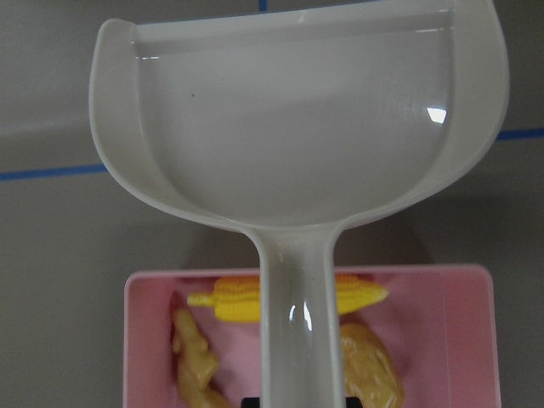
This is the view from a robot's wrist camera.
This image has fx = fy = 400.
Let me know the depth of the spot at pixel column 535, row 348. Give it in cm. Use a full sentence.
The estimated depth of the spot at pixel column 535, row 348 from the camera is 41 centimetres.

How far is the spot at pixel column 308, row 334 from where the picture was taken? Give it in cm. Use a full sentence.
The estimated depth of the spot at pixel column 308, row 334 from the camera is 14 centimetres.

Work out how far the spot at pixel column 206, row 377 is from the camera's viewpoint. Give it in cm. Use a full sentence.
The spot at pixel column 206, row 377 is at a depth of 43 centimetres.

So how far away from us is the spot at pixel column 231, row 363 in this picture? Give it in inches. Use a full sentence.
Along the camera's viewing axis, the spot at pixel column 231, row 363 is 18 inches out.

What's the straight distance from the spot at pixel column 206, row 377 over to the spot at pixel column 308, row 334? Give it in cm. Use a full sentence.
The segment joining the spot at pixel column 206, row 377 and the spot at pixel column 308, row 334 has a length of 33 centimetres.

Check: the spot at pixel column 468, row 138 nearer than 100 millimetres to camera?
no

